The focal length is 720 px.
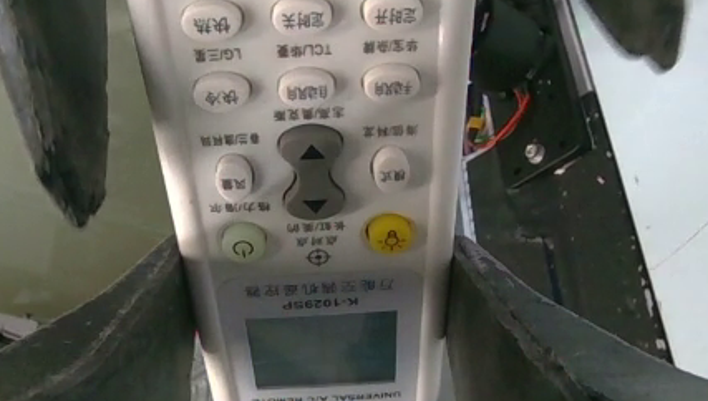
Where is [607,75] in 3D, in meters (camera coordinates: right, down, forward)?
(0.168, -0.084, 0.475)

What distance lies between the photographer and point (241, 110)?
102 millimetres

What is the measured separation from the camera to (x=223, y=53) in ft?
0.319

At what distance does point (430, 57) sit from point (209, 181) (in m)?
0.038

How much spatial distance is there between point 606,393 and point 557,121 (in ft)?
1.456

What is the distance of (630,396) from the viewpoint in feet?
0.213

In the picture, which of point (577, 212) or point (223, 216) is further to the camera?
point (577, 212)

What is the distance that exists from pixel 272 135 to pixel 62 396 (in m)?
0.052

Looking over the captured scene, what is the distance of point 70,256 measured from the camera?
189.4 centimetres

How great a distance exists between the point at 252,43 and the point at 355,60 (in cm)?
1.4

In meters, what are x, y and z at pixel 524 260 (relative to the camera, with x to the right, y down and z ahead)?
(0.114, 0.040, 0.485)

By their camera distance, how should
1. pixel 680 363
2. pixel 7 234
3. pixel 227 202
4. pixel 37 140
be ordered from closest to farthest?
1. pixel 37 140
2. pixel 227 202
3. pixel 680 363
4. pixel 7 234

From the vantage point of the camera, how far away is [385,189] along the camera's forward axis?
4.39 inches

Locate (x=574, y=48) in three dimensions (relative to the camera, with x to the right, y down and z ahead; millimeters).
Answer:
(155, -108, 505)

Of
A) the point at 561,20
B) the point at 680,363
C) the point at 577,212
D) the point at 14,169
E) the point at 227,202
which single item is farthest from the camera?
the point at 14,169

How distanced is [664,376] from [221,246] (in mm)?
68

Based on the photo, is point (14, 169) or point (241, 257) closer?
point (241, 257)

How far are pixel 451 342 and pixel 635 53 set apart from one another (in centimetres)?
5.6

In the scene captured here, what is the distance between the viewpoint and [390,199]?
0.114 meters

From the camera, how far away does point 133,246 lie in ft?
6.247

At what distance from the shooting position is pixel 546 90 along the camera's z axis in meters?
0.507

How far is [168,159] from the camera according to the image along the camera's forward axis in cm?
10.6

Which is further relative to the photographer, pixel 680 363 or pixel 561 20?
pixel 561 20
